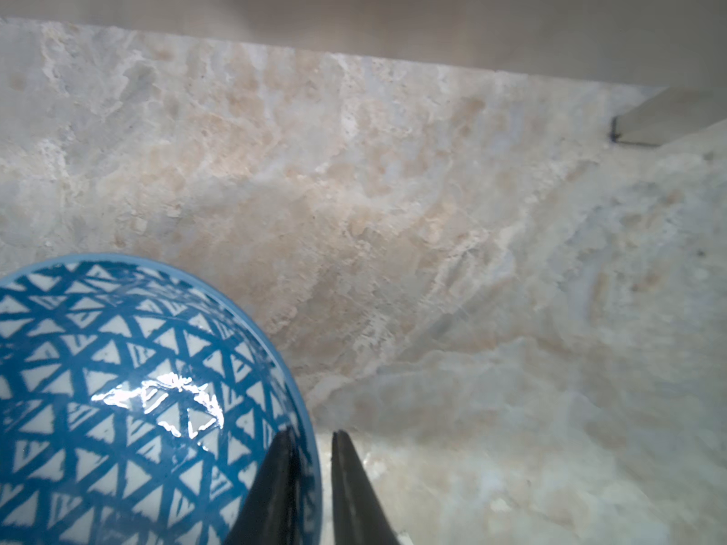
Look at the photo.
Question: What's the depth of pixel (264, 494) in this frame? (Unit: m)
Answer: Estimated at 0.06 meters.

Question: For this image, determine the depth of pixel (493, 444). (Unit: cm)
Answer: That's 14 centimeters.

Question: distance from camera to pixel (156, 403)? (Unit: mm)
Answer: I'd estimate 106 millimeters.

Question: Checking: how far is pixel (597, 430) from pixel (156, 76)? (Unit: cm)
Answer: Just about 24 centimeters.

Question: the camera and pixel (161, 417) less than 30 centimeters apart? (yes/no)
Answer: yes

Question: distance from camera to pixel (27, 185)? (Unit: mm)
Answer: It's roughly 116 millimeters from the lens.

